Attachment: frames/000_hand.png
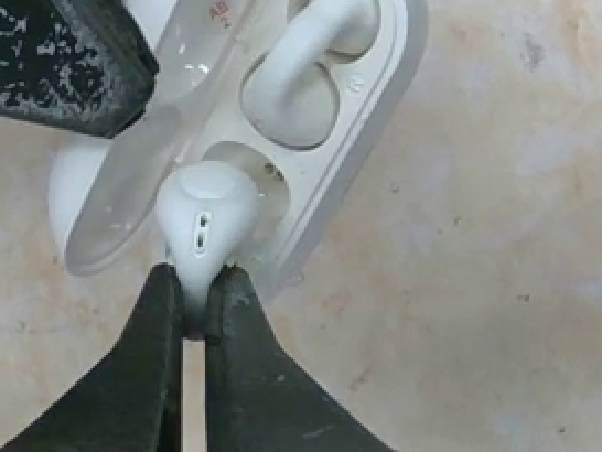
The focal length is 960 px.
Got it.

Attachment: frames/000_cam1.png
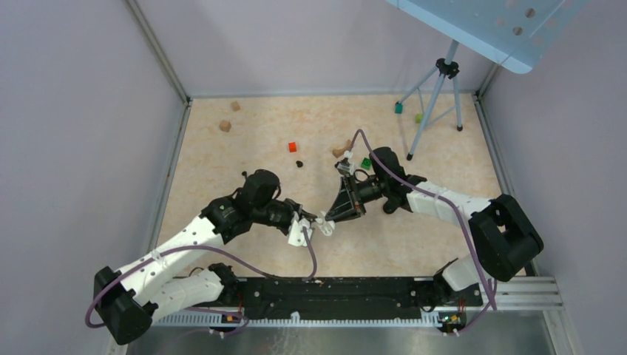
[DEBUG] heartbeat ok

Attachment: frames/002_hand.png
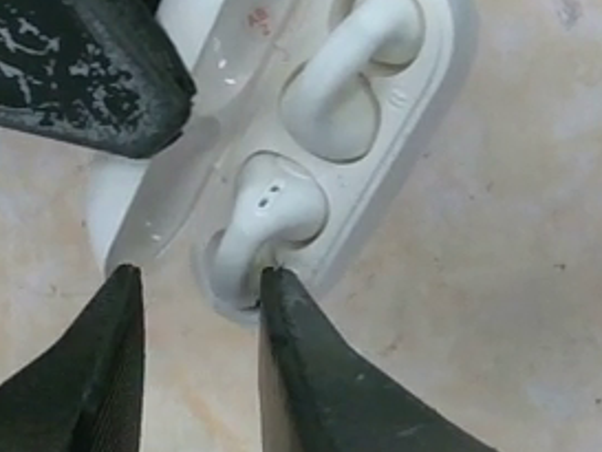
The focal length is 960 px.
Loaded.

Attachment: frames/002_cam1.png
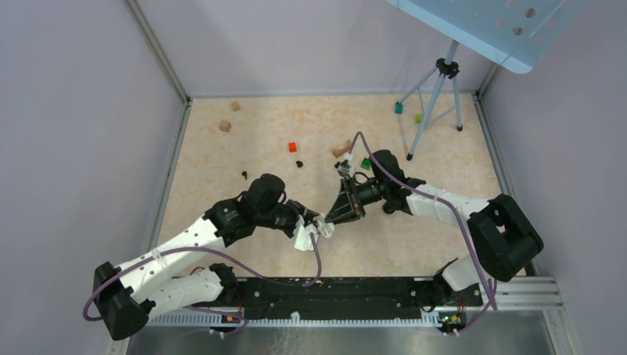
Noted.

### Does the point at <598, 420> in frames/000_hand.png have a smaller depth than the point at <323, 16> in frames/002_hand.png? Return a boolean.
false

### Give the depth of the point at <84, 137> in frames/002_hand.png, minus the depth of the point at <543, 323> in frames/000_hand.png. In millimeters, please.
-164 mm

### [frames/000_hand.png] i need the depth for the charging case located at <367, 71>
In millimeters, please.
approximately 142 mm

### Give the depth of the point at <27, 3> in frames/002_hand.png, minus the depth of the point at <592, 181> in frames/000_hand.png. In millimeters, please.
-160 mm

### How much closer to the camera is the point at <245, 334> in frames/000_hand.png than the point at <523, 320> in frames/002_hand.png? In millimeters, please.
179 mm

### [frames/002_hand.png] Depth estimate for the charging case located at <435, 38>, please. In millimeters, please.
approximately 132 mm

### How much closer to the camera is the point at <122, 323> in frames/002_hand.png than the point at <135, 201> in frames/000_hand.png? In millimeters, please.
31 mm

